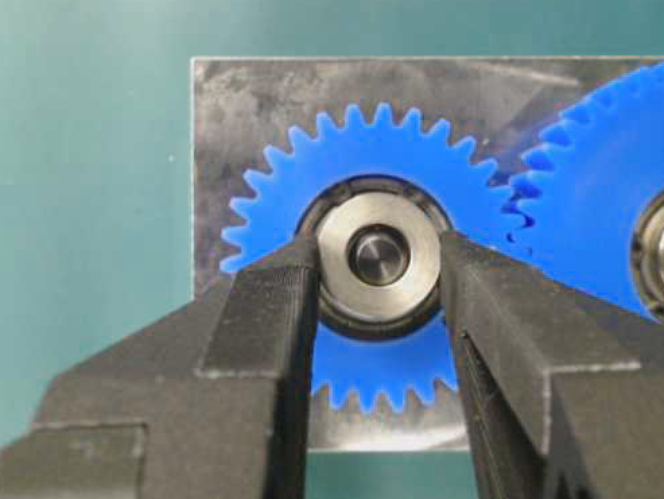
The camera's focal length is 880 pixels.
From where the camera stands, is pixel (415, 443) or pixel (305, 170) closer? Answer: I'd say pixel (305, 170).
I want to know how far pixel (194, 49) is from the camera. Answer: 24.5 cm, roughly.
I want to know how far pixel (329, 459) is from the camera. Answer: Its depth is about 24.7 cm.
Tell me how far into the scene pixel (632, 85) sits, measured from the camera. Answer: 18.2 cm or so.
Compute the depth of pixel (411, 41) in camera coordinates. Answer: 24.5 cm.
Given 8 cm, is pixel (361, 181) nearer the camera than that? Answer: No
